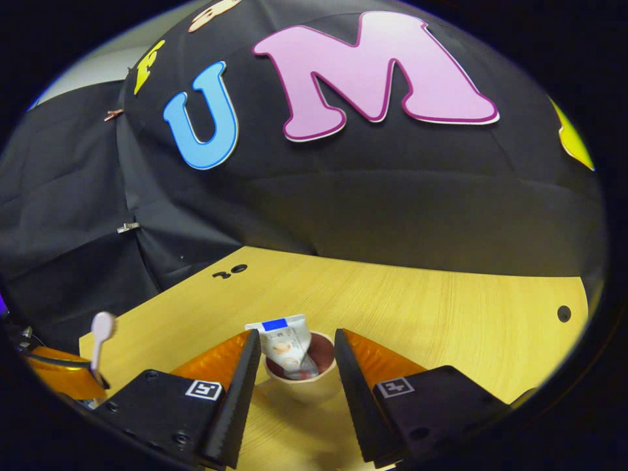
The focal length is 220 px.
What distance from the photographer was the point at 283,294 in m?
0.427

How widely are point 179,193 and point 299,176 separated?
1.778 ft

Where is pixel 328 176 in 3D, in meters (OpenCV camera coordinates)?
(0.028, -0.123, 0.378)

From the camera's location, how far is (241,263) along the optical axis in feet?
2.014

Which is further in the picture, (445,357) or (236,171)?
(236,171)

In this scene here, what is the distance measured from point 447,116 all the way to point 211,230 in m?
0.780

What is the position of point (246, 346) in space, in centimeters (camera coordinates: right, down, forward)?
(-4.2, 8.3, 11.6)

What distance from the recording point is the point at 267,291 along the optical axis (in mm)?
446

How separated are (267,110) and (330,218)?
282 mm

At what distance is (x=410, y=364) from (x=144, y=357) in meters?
0.508

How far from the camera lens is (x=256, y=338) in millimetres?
133

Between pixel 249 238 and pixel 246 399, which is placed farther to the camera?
pixel 249 238

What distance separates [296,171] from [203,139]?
11.50 inches

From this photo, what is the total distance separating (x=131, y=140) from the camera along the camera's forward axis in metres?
0.642

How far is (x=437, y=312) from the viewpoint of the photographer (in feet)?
0.924

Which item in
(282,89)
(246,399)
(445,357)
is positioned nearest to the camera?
(246,399)

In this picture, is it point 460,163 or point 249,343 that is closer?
point 249,343

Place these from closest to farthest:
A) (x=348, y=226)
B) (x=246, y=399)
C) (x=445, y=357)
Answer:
(x=246, y=399), (x=445, y=357), (x=348, y=226)

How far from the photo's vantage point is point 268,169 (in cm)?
42.8

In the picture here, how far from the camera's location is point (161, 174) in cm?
66.6

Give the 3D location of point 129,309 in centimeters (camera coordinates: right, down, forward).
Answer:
(-90.4, 41.3, 68.7)

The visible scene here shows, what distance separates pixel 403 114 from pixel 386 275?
13.51 inches

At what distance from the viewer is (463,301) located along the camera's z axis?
28.0 cm
